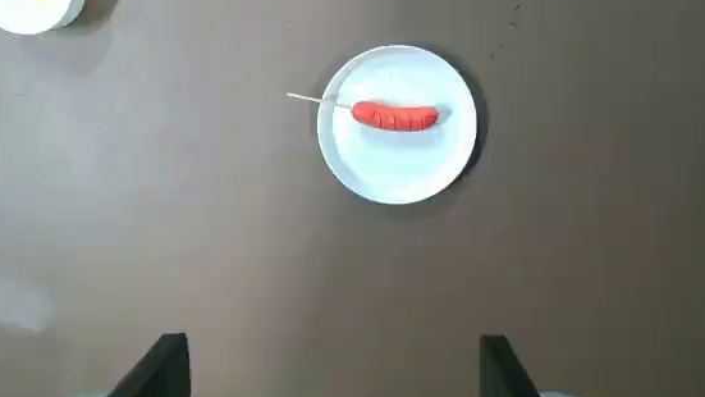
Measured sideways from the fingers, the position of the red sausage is 20 millimetres right.
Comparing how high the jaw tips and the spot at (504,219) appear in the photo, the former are lower.
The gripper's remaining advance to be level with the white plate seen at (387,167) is 445 millimetres.
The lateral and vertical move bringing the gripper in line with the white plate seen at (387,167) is 33 millimetres right and 2 millimetres up.
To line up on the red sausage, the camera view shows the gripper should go up.
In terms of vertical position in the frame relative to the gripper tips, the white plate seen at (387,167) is further up.
